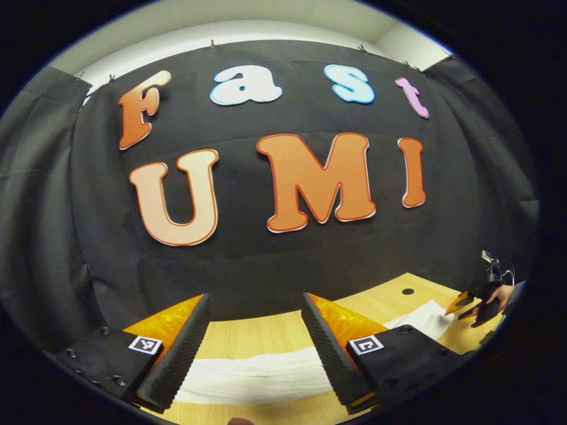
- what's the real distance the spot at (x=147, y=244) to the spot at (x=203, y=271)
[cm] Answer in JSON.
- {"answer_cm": 24.2}
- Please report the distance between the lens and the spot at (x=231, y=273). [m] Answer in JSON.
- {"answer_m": 0.586}
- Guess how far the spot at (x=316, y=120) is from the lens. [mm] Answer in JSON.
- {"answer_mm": 556}
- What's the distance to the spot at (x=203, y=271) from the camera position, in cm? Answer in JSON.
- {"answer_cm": 57.1}
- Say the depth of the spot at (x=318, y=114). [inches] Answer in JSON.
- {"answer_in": 21.9}
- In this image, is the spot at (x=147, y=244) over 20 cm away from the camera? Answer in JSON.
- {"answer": true}
